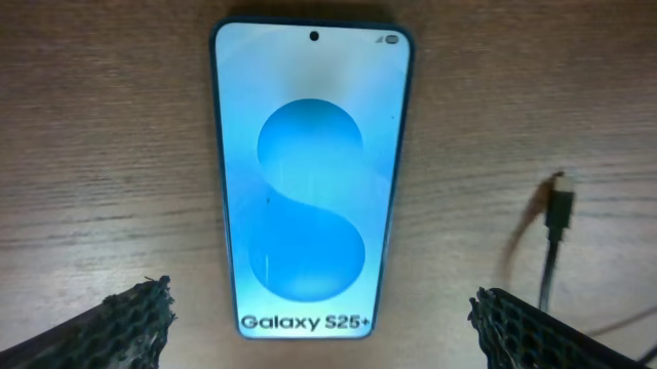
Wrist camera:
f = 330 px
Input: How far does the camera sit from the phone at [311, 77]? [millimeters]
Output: About 125 millimeters
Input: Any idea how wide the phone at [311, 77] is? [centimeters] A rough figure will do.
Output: About 7 centimeters
